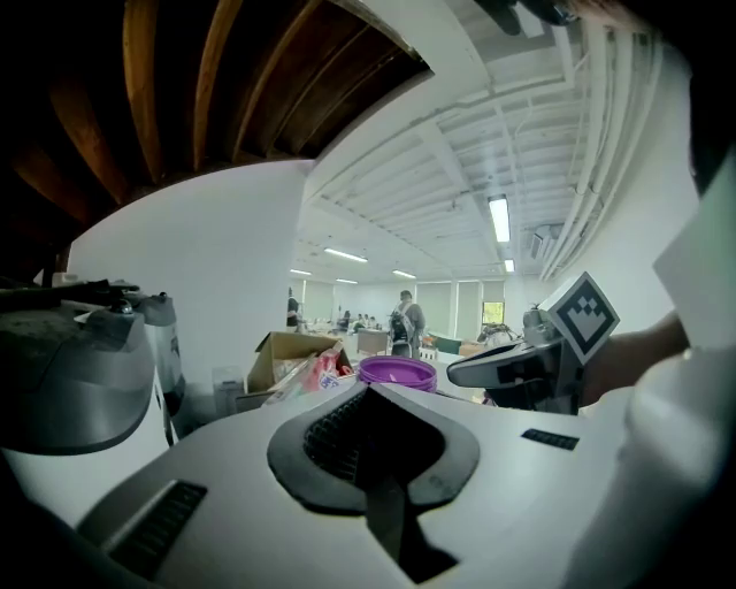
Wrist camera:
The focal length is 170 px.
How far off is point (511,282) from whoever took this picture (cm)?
381.6 centimeters.

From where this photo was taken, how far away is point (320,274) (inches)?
184.2 inches.

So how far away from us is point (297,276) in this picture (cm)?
479.5 centimeters.

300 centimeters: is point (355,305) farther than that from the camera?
Yes.

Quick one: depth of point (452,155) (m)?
1.218 meters.

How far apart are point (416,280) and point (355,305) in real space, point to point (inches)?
78.0 inches.

